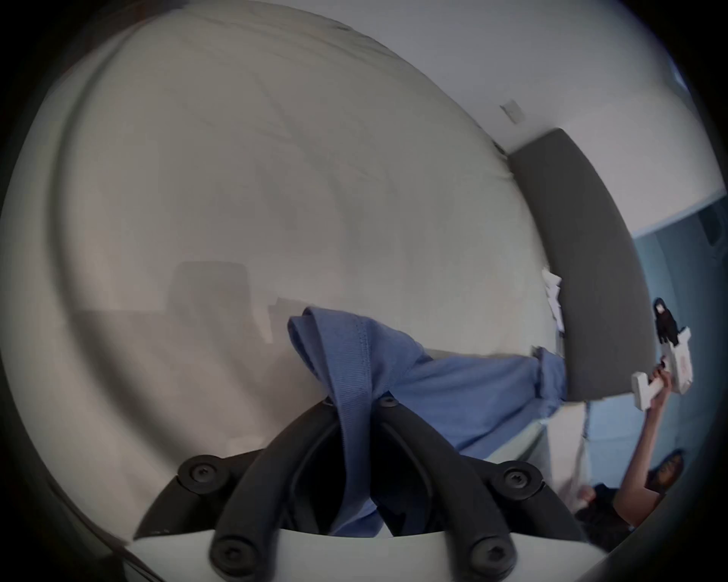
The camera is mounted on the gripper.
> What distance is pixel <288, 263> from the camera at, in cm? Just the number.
15.5
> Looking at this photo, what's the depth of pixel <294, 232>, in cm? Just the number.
16.2
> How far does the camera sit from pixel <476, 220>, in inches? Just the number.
14.2
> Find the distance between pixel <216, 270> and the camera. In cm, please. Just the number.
12.5
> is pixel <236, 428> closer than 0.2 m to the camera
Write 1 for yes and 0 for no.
1
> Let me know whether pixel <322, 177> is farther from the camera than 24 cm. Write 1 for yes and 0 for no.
0
